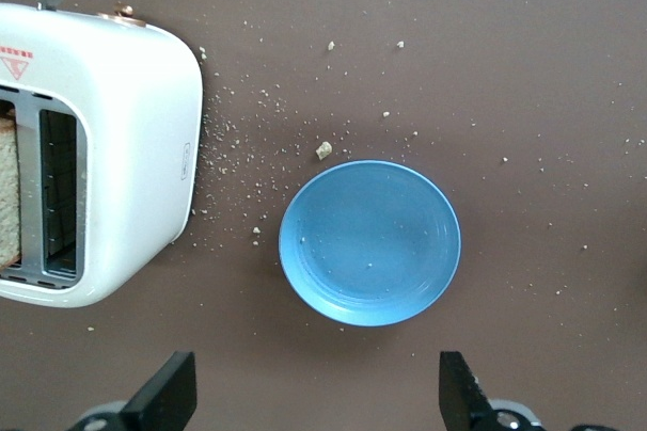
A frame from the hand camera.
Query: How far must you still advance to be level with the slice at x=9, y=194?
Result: 13.3cm more.
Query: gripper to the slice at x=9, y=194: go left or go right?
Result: For the slice at x=9, y=194, it's left.
